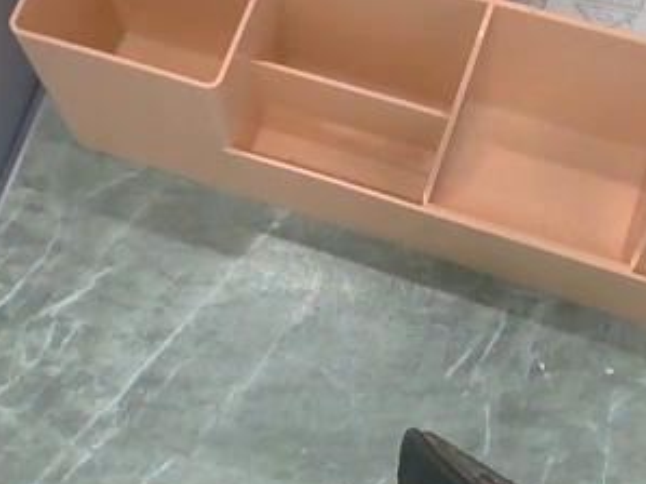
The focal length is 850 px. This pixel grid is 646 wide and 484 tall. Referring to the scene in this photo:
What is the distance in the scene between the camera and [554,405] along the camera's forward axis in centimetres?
35.0

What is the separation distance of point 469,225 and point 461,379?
0.066 m

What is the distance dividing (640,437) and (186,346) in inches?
7.37

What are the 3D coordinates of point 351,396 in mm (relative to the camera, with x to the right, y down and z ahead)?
(11, 64, 350)

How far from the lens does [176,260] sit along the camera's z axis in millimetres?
370

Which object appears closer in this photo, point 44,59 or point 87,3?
point 44,59

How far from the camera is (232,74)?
0.313 metres

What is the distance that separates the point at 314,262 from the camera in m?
0.371

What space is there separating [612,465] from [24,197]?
27.6cm

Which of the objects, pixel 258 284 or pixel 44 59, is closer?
pixel 44 59

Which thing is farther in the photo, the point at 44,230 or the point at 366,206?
the point at 44,230

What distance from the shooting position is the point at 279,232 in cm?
37.5

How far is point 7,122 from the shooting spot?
1.313 feet

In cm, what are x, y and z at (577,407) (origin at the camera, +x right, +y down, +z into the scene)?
(10.2, 6.7, 35.0)

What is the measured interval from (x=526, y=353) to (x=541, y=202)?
61 millimetres

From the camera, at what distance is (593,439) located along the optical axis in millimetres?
345

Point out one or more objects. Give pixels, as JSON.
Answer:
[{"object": "orange lattice file organizer", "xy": [476, 104]}]

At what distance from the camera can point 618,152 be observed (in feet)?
1.159
